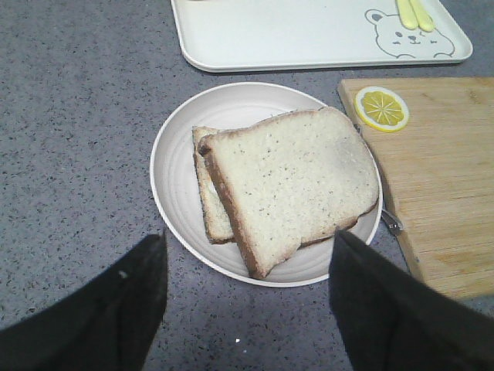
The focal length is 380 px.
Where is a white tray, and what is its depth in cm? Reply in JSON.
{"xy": [225, 35], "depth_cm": 44.2}
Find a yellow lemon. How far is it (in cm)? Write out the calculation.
Position in the image: (381, 108)
Opposite edges: (355, 98), (408, 119)
Span in the image = sqrt((408 - 355)**2 + (119 - 98)**2) = 57 px
Physical span ~ 5.9 cm
Distance from the camera = focal length * physical span / span in the image = 380 * 5.9 / 57 = 39.3 cm
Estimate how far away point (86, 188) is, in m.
0.31
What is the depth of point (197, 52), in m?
0.42
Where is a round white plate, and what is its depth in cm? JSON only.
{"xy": [230, 106], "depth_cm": 37.1}
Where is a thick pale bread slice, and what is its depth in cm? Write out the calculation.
Position in the image: (294, 175)
Opposite edges: (271, 118), (320, 239)
Span in the image = sqrt((320 - 271)**2 + (239 - 118)**2) = 131 px
Physical span ~ 10.4 cm
Distance from the camera = focal length * physical span / span in the image = 380 * 10.4 / 131 = 30.2 cm
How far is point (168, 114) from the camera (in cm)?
36.6
